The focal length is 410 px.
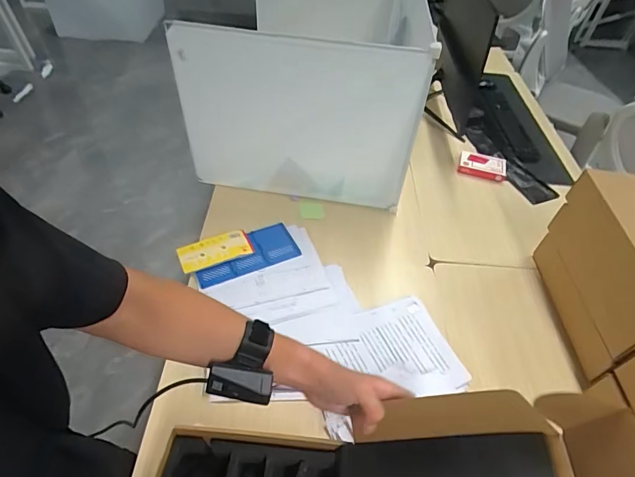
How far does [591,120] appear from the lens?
5.071 feet

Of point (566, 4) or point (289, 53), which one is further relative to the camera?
point (566, 4)

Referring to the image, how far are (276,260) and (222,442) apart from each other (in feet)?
1.654

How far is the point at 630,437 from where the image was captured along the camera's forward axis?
1.351ft

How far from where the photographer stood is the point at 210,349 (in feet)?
1.527

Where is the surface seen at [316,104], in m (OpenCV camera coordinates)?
(-0.002, -0.325, 0.985)

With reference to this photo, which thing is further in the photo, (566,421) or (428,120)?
(428,120)

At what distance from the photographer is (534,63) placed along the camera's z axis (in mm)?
2015

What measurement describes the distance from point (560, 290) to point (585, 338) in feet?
0.398

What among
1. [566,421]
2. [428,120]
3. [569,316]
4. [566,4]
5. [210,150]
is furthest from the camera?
[566,4]

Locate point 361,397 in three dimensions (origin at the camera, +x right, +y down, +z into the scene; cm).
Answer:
(5.0, 18.2, 46.7)

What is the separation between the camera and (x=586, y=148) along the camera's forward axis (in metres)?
1.622

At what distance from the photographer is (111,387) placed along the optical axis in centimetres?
153.0

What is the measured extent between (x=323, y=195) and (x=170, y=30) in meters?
0.547

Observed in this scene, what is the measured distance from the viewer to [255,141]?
1095 mm

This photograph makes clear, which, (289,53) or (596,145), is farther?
(596,145)

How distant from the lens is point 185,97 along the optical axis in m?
1.031

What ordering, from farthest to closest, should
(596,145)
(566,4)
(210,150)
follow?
1. (566,4)
2. (596,145)
3. (210,150)

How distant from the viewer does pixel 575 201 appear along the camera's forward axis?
3.045ft

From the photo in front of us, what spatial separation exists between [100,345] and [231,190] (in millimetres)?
849

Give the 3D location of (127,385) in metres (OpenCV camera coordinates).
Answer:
(-0.715, 0.553, 1.533)

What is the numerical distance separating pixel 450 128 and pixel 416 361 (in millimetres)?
891

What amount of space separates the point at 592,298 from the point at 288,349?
2.627 feet
